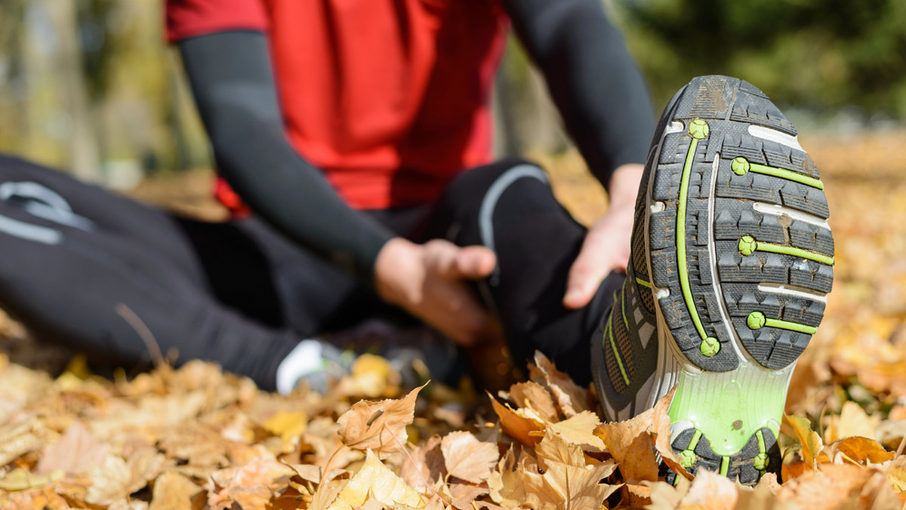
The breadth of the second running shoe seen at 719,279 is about 5.1 in.
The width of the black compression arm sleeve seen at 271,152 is 3.3 in.
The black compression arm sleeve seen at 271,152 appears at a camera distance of 38.8 in.
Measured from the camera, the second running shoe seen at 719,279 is 21.4 in away.
